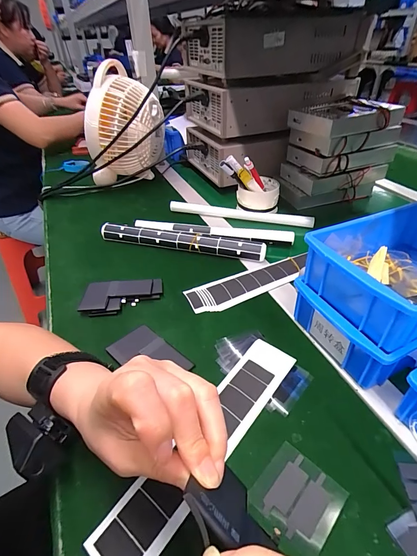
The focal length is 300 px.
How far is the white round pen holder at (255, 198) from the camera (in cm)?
63.7
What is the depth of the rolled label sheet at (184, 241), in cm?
53.1
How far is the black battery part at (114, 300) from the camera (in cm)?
43.6
